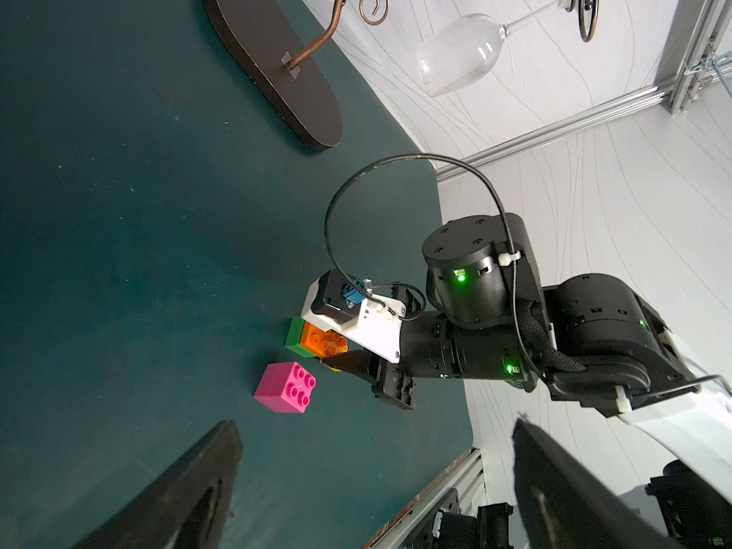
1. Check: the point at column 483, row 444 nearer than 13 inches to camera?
No
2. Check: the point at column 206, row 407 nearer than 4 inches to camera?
No
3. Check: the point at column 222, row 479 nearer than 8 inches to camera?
Yes
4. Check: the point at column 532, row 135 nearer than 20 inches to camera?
No
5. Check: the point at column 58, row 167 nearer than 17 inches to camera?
Yes
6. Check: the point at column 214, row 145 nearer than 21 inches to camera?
Yes
